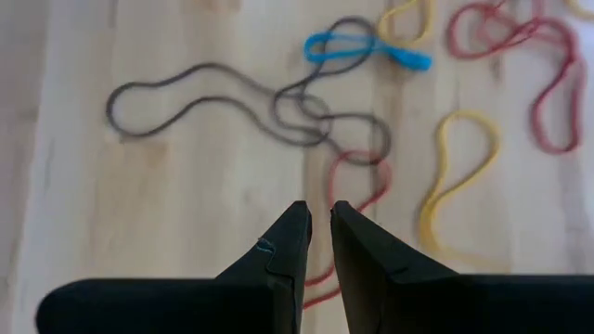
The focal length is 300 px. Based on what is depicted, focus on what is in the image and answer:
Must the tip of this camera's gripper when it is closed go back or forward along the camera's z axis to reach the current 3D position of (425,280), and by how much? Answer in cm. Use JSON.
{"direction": "back", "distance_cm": 5.2}

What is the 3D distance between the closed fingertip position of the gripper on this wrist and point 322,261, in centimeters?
8.8

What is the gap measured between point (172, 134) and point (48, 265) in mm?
113

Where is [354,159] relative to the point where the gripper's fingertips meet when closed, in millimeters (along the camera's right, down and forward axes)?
(27, -22, 84)

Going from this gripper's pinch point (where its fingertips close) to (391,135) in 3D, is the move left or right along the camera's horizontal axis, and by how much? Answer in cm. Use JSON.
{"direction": "right", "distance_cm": 5.1}

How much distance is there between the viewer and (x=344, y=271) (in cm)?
8.7

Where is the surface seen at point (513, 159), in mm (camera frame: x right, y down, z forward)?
(140, -3, 192)

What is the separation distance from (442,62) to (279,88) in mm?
109

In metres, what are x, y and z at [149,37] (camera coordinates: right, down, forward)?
(-0.100, -0.087, 0.204)

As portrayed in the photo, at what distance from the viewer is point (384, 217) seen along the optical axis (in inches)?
7.43

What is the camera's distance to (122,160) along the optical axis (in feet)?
0.64

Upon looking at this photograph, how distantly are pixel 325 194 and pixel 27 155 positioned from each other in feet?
0.65

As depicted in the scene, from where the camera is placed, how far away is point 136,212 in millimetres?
192

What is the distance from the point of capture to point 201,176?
194mm

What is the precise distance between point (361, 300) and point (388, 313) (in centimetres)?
1.5

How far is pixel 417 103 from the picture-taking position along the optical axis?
0.20m

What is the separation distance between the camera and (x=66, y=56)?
20.4cm

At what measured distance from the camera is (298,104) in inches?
7.78

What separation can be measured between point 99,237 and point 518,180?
0.882 ft

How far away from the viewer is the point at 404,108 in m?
0.20

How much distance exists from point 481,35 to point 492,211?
0.383 ft

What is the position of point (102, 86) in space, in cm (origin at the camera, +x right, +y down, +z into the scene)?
(-13.0, -5.2, 20.1)
